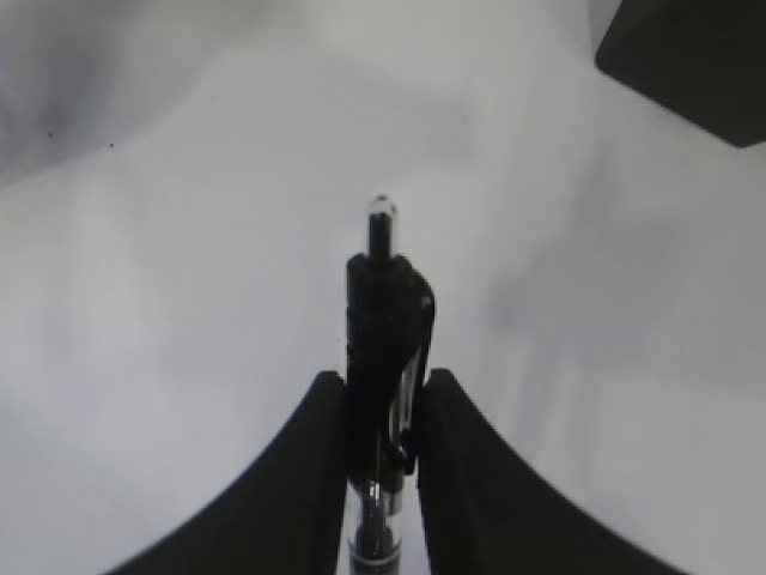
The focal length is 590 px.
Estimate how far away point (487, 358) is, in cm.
23.6
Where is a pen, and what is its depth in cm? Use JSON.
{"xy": [391, 308], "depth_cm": 9.9}
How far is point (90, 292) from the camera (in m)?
0.225
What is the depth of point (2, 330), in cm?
22.4
